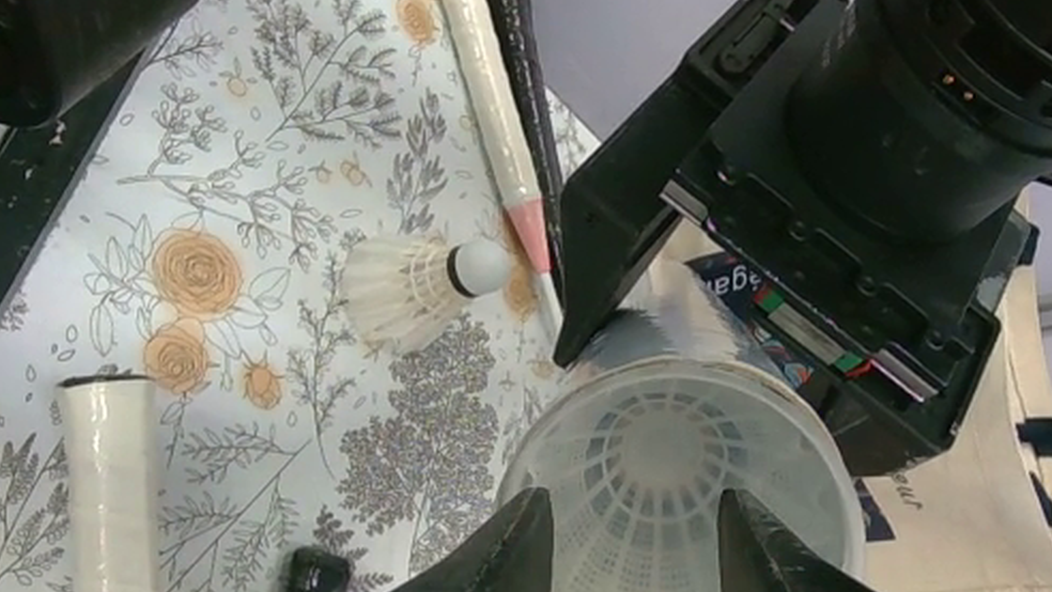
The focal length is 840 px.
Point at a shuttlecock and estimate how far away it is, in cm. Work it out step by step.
Location: (405, 287)
Opposite edges: (423, 348), (427, 241)
Apparent size = sqrt((427 - 423)**2 + (348 - 241)**2) = 107 px
True size ~ 5.8 cm
Distance from the camera = focal length * true size / apparent size = 840 * 5.8 / 107 = 45.5 cm
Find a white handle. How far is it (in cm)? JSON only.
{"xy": [105, 409], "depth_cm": 28.8}
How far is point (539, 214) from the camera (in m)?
0.524
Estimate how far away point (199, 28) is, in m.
0.383
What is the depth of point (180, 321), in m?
0.358
